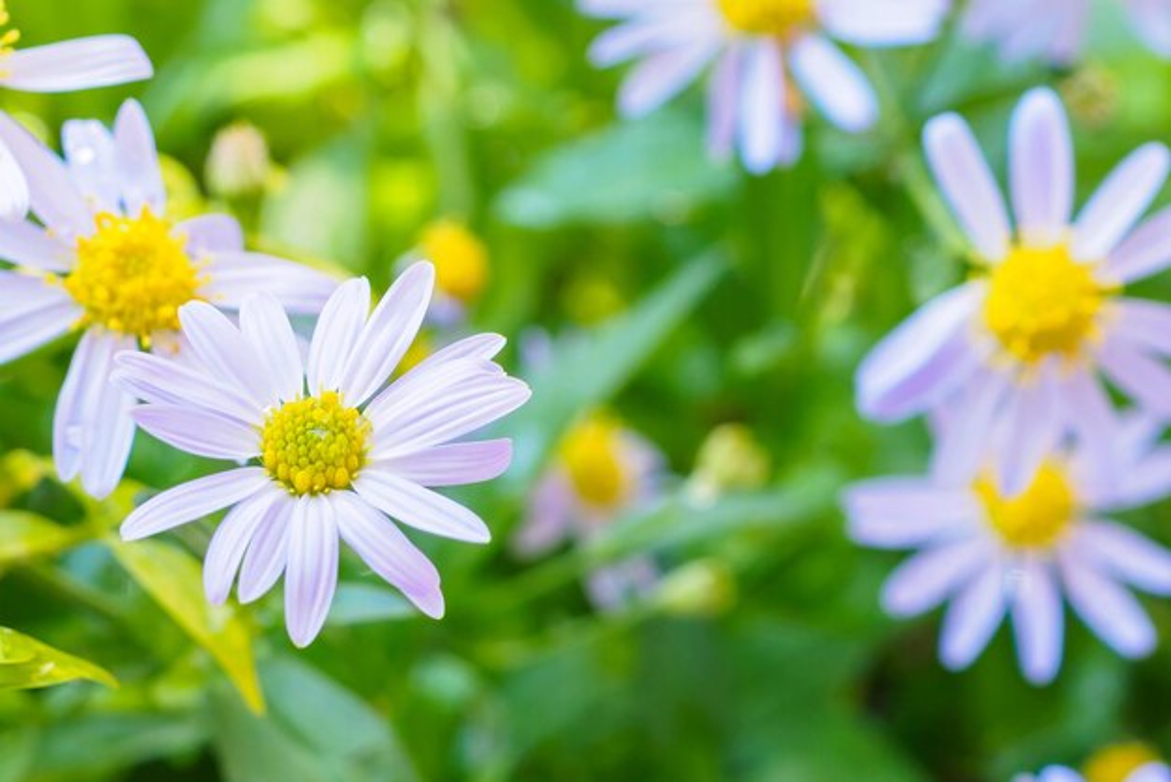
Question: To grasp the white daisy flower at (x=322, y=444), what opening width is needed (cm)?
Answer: 3.1 centimeters

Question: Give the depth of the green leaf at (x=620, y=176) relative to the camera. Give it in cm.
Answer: 29.6 centimeters

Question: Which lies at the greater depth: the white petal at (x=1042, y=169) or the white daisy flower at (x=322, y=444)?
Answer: the white petal

